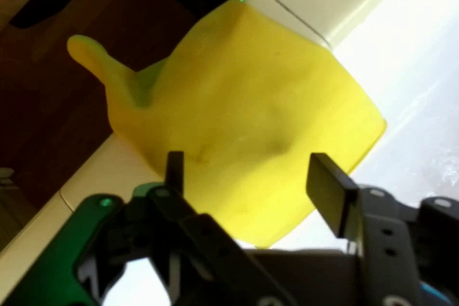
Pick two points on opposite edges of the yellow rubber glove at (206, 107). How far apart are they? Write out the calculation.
Actual size ≈ 9.5 cm
Edge pixels: (151, 167), (283, 27)
Apparent size = sqrt((283 - 151)^2 + (167 - 27)^2) = 192 px
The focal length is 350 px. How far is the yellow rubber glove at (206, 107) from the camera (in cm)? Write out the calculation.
Distance = focal length * actual size / apparent size = 350 * 9.5 / 192 = 17.3 cm
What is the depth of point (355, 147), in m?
0.199
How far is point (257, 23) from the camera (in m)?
0.173
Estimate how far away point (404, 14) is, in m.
0.189
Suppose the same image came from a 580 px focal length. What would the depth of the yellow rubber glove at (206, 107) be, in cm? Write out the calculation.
Distance = focal length * actual size / apparent size = 580 * 9.5 / 192 = 28.7 cm
